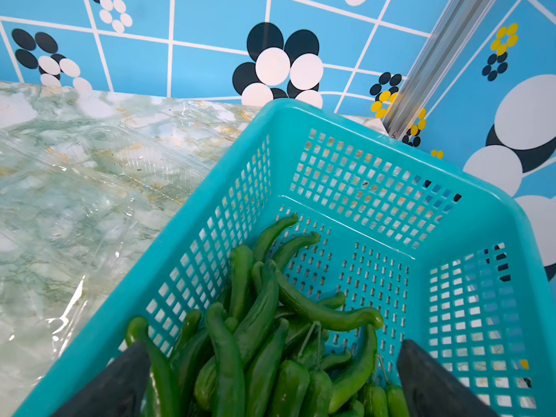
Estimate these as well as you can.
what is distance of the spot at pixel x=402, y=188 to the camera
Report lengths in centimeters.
28.2
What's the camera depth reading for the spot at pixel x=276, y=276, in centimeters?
20.4
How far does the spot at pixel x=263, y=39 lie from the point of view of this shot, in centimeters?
38.4
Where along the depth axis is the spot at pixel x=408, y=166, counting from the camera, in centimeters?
26.9
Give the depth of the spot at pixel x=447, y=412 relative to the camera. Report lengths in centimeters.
6.9
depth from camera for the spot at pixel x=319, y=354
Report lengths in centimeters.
18.7
